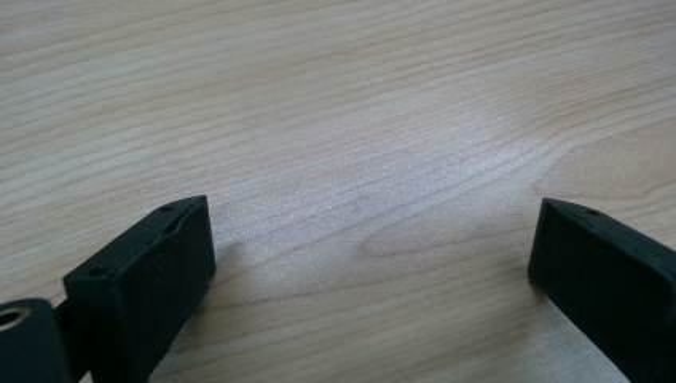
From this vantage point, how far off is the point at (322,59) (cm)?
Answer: 13.7
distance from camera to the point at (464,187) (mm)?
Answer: 112
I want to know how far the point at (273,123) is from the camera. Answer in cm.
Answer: 12.3
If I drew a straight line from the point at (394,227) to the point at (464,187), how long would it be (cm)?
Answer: 2.7
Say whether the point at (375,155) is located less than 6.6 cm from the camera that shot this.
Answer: no
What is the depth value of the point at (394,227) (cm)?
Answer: 10.6
